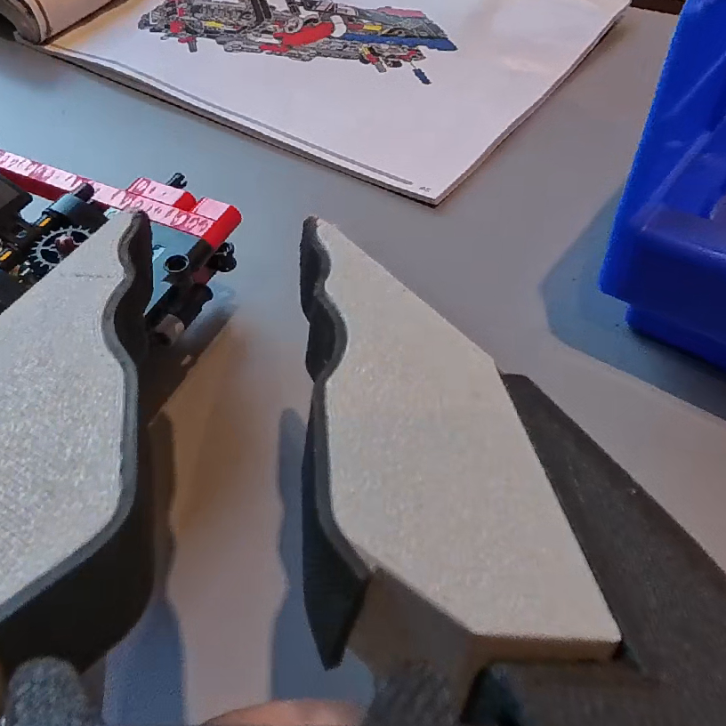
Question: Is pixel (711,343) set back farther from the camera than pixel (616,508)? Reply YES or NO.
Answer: YES

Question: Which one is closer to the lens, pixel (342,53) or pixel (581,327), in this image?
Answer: pixel (581,327)

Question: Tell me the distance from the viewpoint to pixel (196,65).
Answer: 0.34 metres

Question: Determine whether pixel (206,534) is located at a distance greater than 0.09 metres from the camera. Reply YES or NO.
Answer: YES

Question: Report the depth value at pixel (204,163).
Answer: 0.30 metres

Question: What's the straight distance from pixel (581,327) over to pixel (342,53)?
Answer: 0.20 metres

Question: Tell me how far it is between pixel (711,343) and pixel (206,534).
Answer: 0.15 metres

